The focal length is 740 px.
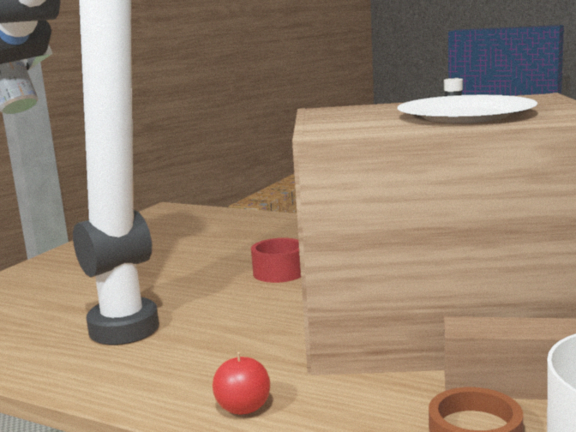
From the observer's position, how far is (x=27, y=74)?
124.0 cm

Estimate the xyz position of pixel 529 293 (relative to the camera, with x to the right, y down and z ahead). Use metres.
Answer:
(0.285, 0.092, 0.880)

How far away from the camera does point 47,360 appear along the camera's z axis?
1007 mm

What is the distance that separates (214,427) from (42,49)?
2.216ft

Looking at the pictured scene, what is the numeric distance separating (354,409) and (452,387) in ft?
0.38

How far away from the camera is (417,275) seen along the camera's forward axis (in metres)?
0.88

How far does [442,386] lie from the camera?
87.6cm

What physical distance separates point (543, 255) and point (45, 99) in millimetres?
2207

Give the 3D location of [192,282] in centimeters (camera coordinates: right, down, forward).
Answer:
(-16.2, 11.3, 125.6)

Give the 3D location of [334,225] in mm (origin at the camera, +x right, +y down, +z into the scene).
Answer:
(54, 11, 865)

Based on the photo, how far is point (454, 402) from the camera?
2.675 feet

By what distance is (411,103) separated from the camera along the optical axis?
97.5cm

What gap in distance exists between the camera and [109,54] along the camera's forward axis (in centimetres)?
89.6

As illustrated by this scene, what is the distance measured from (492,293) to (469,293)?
2.7 centimetres

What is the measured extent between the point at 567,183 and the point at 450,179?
0.432 ft

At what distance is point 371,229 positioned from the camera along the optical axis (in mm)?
864

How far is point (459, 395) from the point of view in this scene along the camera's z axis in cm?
81.5

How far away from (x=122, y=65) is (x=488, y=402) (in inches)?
22.91
